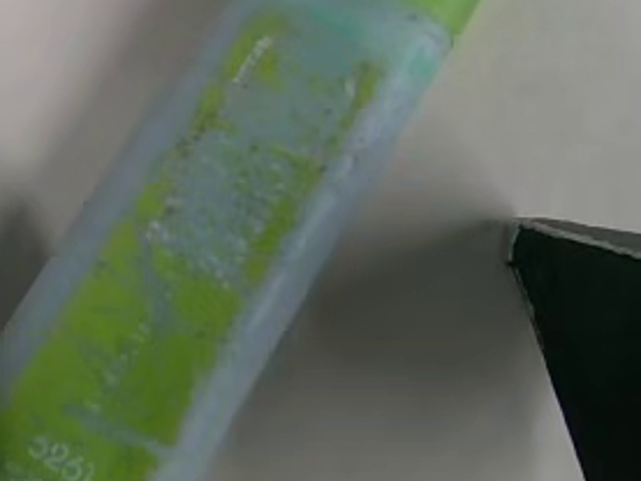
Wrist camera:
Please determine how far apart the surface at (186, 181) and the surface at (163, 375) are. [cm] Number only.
1.9
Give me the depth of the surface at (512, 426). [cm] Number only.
10.7
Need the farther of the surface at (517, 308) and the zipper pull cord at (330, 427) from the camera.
not in frame
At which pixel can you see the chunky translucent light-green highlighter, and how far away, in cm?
(218, 181), 8.9 cm
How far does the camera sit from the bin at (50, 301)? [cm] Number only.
no bin in this image
